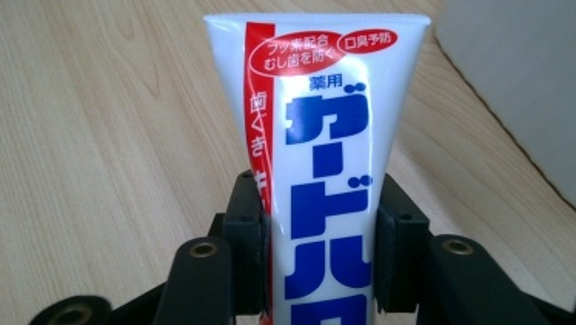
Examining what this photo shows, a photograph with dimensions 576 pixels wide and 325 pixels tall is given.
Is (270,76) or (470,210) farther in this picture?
(470,210)

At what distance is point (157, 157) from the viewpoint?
184 mm

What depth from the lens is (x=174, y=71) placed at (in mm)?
204

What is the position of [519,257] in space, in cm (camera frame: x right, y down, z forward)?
(11.0, 4.5, 15.8)

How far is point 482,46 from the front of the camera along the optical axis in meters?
0.168

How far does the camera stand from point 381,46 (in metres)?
0.072

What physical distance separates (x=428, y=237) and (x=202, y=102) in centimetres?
15.5

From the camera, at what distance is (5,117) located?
19.7cm

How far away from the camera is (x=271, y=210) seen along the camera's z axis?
0.257 ft

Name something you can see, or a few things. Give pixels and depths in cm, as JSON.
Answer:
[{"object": "bin", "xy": [542, 85], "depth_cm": 14.6}, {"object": "white toothpaste tube", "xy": [321, 162], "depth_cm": 7.6}]

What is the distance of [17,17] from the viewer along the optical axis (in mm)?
225

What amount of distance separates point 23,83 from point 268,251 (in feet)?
0.703

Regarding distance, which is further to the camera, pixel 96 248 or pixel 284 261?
pixel 96 248

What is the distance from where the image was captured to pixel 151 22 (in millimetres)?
218

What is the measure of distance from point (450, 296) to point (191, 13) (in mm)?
221

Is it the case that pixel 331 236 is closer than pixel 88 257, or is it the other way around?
pixel 331 236

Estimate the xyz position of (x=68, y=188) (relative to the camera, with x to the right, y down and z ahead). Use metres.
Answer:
(-0.119, 0.014, 0.179)

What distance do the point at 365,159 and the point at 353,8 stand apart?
17.1 cm
